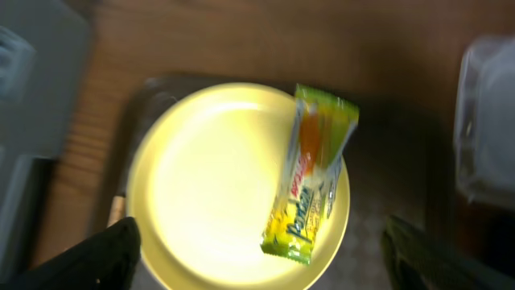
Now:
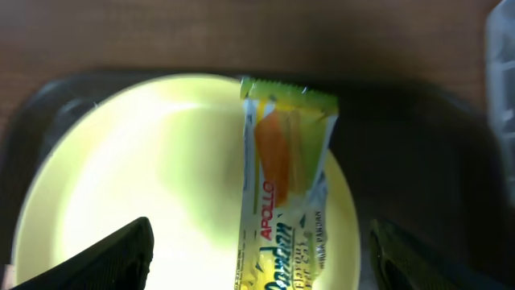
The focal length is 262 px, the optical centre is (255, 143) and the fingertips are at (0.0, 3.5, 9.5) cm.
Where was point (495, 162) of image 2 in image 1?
[449, 163]
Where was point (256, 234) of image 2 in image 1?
[288, 189]
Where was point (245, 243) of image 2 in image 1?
[281, 193]
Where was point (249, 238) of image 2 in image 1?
[284, 191]
